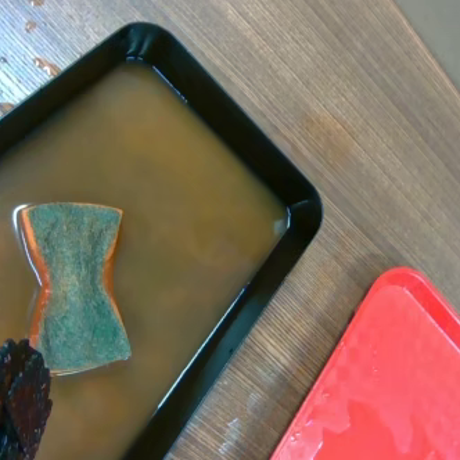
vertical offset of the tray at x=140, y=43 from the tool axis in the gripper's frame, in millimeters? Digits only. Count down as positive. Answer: -41
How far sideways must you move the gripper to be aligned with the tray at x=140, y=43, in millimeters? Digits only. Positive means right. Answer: -86
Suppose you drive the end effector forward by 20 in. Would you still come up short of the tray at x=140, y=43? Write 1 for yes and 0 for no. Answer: 0
